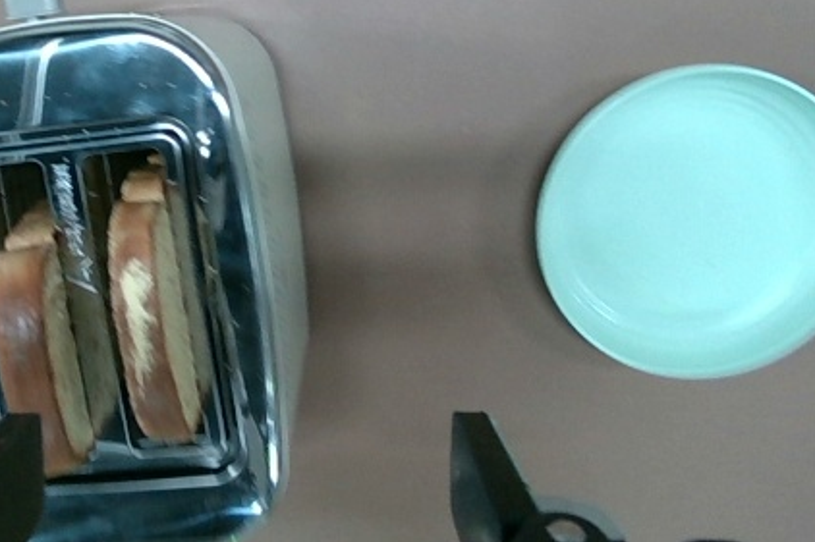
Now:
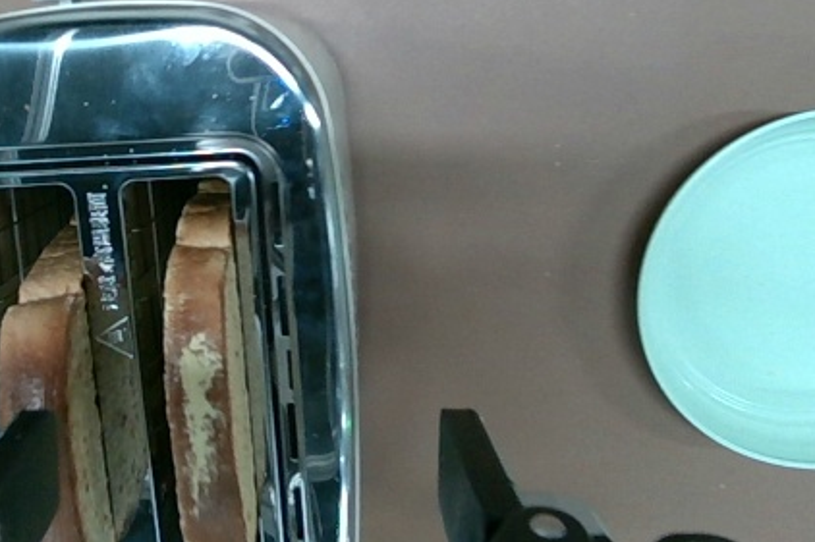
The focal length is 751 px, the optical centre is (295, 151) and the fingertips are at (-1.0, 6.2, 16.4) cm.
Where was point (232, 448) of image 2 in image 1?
[165, 345]
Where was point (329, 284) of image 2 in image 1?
[241, 225]
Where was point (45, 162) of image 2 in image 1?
[20, 144]
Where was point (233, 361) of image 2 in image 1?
[166, 284]
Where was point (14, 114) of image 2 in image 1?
out of view
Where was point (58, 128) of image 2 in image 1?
[28, 117]
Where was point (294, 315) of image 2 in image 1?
[216, 251]
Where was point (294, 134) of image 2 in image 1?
[206, 112]
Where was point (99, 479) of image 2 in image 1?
[76, 386]
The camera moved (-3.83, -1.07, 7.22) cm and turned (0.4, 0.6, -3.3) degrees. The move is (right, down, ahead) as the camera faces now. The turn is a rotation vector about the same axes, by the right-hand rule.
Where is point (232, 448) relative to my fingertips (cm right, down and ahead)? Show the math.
In image 1: (165, 345)
Lens distortion: small
With the camera's turn undone = (165, 345) rotated by (-0.4, -0.6, 3.3) degrees = (145, 343)
Parallax in y = 343 - 448 = -105 px
Pixels from centre = 343 - 151 = 192 px
Depth = (focal length * move down - pixels from centre * move ahead) / parallax = (751 * (-1.07) - 192 * 7.22) / (-105) = (-803.57 - 1386.24) / (-105) = -2189.81 / (-105) = 20.9 cm
Right of the camera = (x - centre x) * depth / focal length = (232 - 295) * 20.9 / 751 = -1.8 cm
Down from the camera = (y - centre y) * depth / focal length = (448 - 151) * 20.9 / 751 = 8.3 cm
Offset = (right, down, depth) - fingertips = (-1.8, 8.3, 20.9) - (-1.0, 6.2, 16.4) = (-0.8, 2.1, 4.5) cm
Between the fingers? no
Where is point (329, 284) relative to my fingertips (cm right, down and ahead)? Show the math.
In image 1: (241, 225)
Lens distortion: small
With the camera's turn undone = (241, 225) rotated by (-0.4, -0.6, 3.3) degrees = (229, 227)
Parallax in x = 229 - 329 = -100 px
Pixels from centre = 229 - 295 = -66 px
Depth = (focal length * move right - pixels from centre * move ahead) / parallax = (751 * (-3.83) - (-66) * 7.22) / (-100) = (-2876.33 - (-476.52)) / (-100) = -2399.81 / (-100) = 24.0 cm
Right of the camera = (x - centre x) * depth / focal length = (329 - 295) * 24.0 / 751 = 1.1 cm
Down from the camera = (y - centre y) * depth / focal length = (284 - 151) * 24.0 / 751 = 4.3 cm
Offset = (right, down, depth) - fingertips = (1.1, 4.3, 24.0) - (-1.0, 6.2, 16.4) = (2.1, -1.9, 7.6) cm
Between the fingers? no
